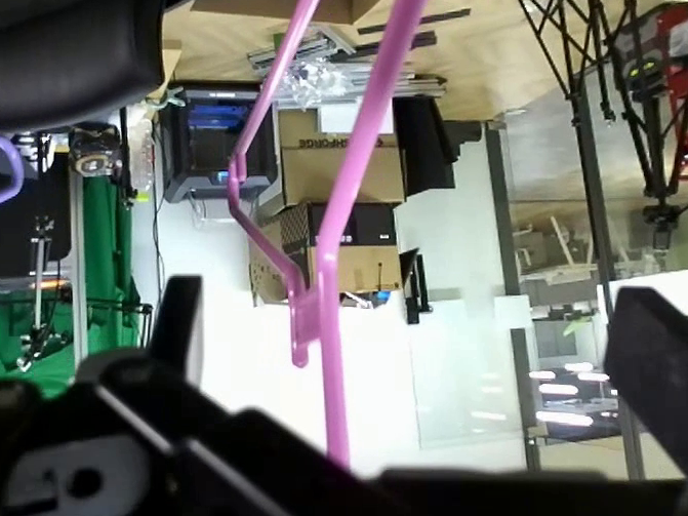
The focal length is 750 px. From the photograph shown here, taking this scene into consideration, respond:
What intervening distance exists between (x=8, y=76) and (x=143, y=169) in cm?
107.1

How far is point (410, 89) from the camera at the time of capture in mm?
4167

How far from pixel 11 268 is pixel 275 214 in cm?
181.1

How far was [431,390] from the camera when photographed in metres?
4.753

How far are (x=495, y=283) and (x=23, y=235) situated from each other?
10.463 feet

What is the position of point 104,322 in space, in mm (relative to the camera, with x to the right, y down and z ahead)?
(-1209, 327, 3706)

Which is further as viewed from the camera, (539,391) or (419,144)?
(539,391)

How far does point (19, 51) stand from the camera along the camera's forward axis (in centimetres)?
86.7

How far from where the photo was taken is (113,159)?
1.754 metres

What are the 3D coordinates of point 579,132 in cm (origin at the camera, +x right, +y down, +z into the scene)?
(118.2, -63.7, 392.2)

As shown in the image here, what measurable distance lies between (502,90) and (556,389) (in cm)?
184.8

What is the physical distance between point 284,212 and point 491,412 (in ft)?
6.282

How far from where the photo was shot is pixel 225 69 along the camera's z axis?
12.297ft

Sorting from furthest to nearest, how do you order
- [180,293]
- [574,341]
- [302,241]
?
[574,341], [302,241], [180,293]

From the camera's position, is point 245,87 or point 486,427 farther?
point 486,427

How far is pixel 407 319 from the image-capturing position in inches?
183.65

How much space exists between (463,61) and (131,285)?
2106 millimetres

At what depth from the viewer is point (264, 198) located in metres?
4.213

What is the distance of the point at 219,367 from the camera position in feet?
13.952

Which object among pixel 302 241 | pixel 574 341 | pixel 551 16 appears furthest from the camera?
pixel 574 341

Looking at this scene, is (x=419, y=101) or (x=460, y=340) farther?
(x=460, y=340)

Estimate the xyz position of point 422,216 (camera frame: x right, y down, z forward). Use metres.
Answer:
(0.490, -0.262, 4.822)

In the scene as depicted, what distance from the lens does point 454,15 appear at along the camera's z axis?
334.4cm
